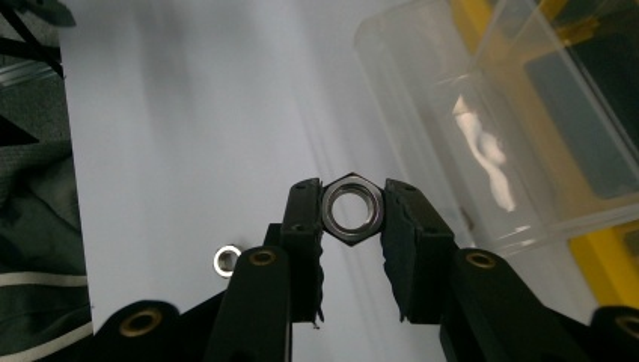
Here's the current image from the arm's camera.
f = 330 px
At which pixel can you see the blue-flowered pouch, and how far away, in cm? No blue-flowered pouch in view, so I can't say.
i need the depth for point 386,199
In cm, please. Use a full sentence. From where the picture was taken, point 386,199 is about 11.0 centimetres away.
Point to the hex nut, then give the depth in cm. 351,208, 23.2 centimetres
